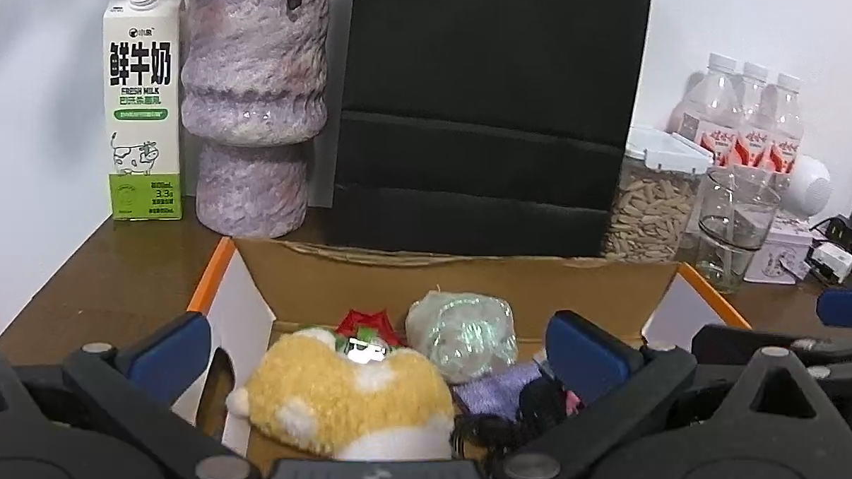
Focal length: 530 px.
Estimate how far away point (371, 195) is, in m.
0.461
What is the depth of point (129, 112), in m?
0.447
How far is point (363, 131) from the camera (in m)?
0.443
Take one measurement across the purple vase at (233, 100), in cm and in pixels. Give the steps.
True size: about 12.7 cm
Opposite edges: (183, 99), (324, 104)
Size in the image = sqrt((324 - 183)^2 + (104 - 99)^2) = 141 px
